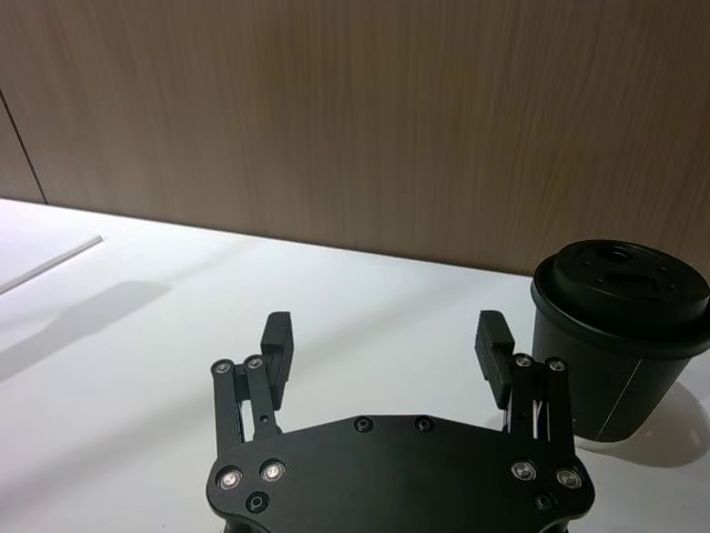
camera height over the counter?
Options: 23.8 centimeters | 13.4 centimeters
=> 23.8 centimeters
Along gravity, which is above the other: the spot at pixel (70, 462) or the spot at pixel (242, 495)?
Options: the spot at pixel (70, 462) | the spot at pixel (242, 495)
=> the spot at pixel (242, 495)
